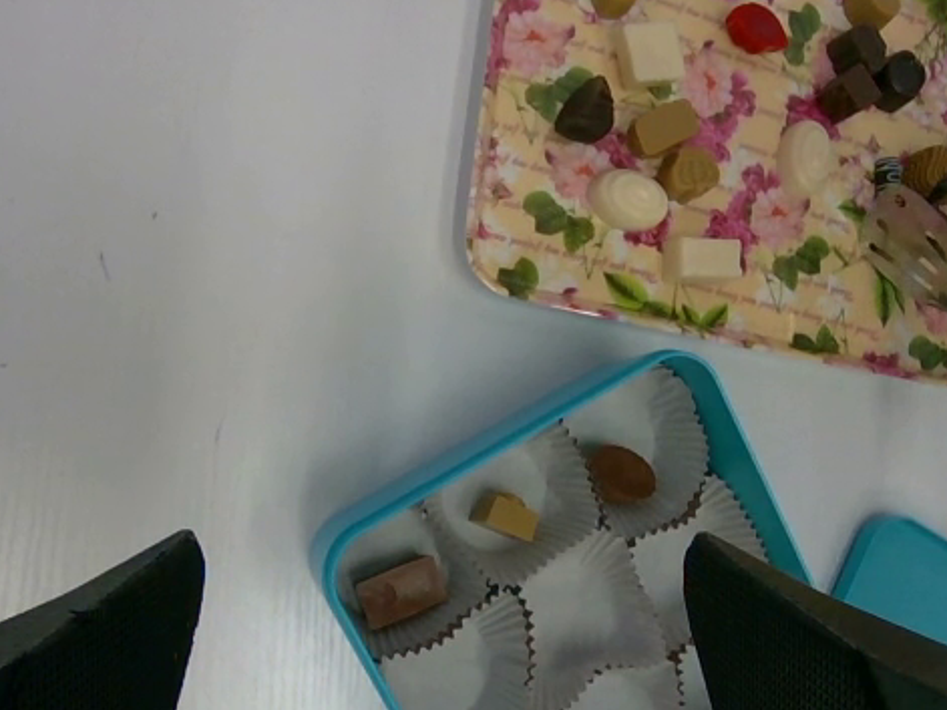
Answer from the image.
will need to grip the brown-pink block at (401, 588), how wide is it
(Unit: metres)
0.022 m.
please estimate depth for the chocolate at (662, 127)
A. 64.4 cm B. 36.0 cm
B
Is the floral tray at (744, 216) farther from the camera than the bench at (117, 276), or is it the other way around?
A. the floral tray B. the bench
A
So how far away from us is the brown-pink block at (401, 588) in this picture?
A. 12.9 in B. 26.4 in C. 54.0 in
A
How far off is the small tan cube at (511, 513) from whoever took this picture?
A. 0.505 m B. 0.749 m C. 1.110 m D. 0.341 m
D
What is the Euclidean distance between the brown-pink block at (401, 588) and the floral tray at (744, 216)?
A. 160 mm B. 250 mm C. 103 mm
B
